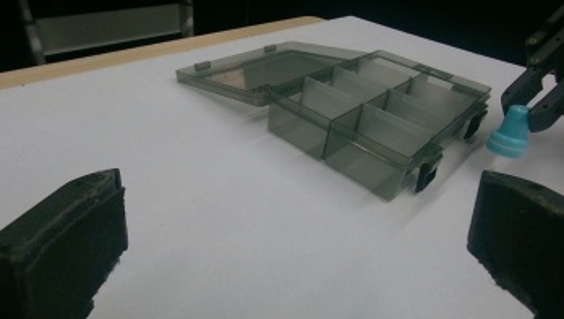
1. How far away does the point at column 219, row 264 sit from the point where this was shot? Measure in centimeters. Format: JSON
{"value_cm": 20}
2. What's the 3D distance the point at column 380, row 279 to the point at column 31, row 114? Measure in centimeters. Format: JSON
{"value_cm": 32}
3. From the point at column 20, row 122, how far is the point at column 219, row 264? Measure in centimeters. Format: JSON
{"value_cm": 23}
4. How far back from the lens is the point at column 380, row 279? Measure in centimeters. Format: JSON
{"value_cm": 21}
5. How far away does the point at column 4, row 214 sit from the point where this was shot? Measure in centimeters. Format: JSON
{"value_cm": 21}
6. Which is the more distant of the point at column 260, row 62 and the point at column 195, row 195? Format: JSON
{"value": "point at column 260, row 62"}
